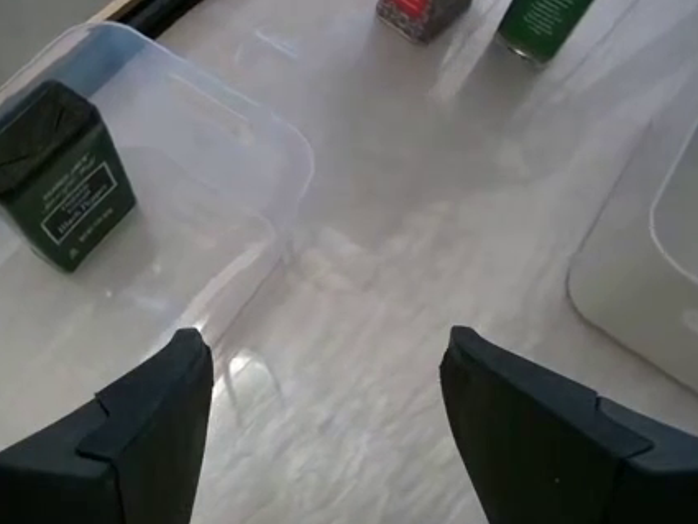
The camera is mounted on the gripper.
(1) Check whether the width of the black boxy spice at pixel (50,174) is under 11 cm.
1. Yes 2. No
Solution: 1.
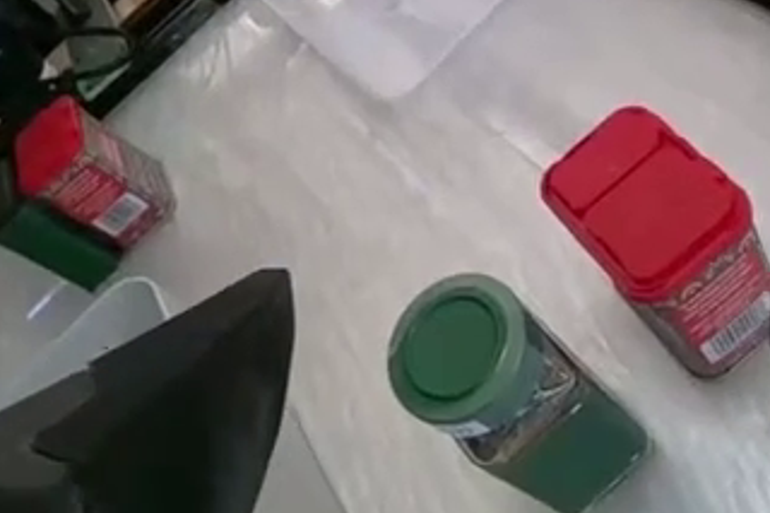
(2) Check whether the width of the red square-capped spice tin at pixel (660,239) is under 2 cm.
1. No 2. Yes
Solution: 1.
